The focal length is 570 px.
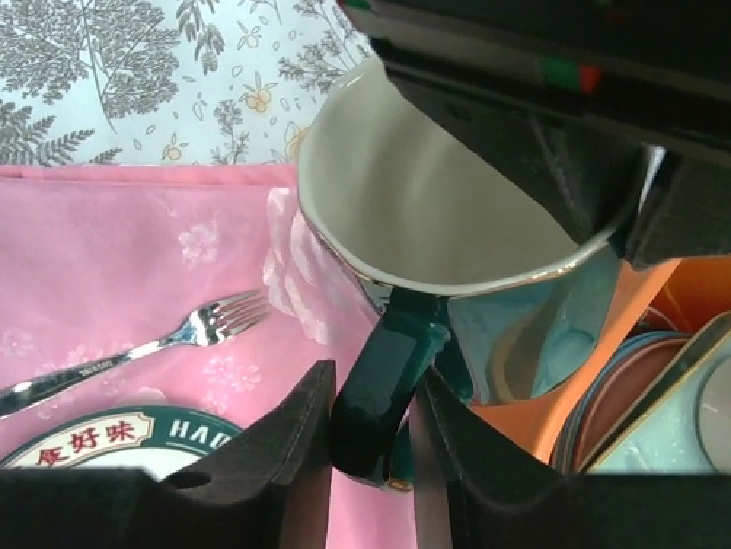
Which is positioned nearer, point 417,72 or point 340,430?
point 417,72

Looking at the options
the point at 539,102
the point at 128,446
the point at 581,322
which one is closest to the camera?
the point at 539,102

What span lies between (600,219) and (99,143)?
0.311 metres

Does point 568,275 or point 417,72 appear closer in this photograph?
point 417,72

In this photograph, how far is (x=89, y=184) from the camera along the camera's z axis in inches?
12.60

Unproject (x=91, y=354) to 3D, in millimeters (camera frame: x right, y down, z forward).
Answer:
(-154, 45, 322)

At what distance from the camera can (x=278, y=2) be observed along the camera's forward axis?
0.394m

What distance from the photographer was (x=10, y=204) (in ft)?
0.991

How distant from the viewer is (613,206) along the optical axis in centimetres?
11.1

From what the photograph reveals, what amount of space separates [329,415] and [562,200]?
0.065 m

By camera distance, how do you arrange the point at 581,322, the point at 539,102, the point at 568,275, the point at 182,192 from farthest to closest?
the point at 182,192 → the point at 581,322 → the point at 568,275 → the point at 539,102

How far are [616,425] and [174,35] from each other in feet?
1.173

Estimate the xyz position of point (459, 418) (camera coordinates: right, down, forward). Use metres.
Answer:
(0.017, 0.025, 0.100)

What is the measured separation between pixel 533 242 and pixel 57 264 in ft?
0.866

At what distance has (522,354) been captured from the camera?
0.145m

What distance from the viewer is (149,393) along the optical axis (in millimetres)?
330

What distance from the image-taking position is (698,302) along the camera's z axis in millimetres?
412

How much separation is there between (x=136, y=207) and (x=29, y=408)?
0.123 m

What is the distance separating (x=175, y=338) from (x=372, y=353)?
0.780 feet

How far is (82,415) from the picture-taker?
31.5cm

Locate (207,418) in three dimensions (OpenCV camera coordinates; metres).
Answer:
(-0.090, 0.083, 0.326)

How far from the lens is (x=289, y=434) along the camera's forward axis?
9.2cm

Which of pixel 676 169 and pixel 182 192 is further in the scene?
pixel 182 192
